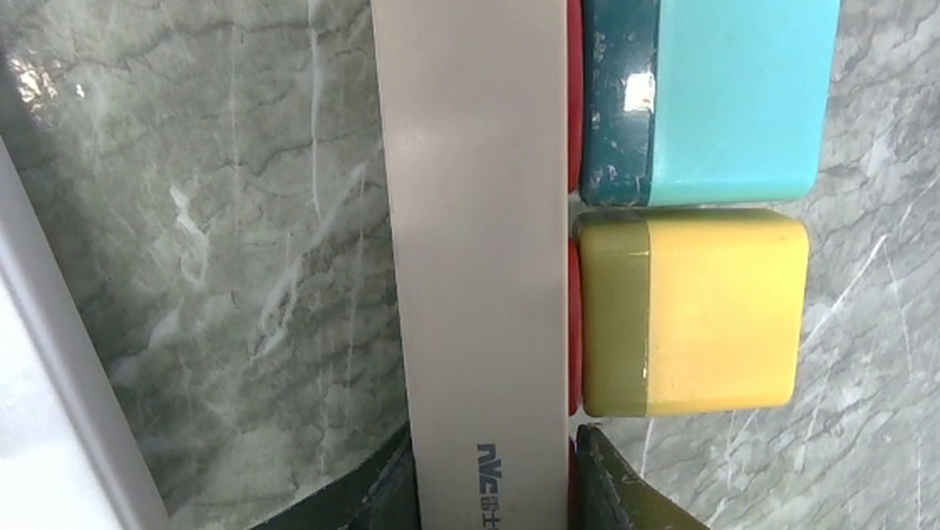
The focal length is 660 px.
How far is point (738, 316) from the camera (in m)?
0.129
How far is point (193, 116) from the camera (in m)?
0.122
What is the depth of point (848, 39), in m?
0.190
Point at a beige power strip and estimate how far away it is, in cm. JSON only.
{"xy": [471, 24], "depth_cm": 9.2}
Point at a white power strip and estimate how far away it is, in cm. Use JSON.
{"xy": [76, 482], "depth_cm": 10.5}
